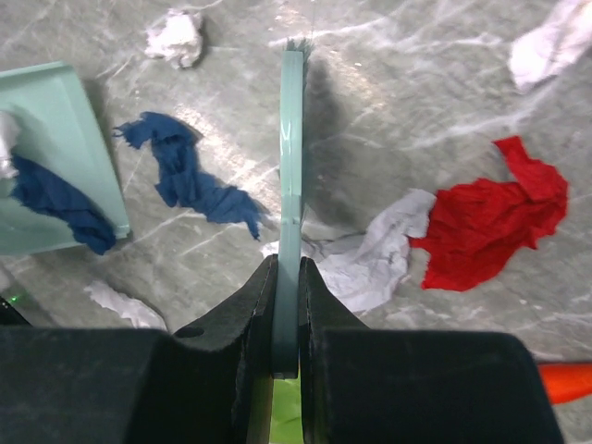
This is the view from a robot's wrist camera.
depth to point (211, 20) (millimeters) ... 266
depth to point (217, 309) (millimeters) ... 90
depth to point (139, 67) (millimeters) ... 286
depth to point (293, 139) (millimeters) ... 158
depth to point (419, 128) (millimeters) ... 252
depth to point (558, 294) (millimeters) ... 256
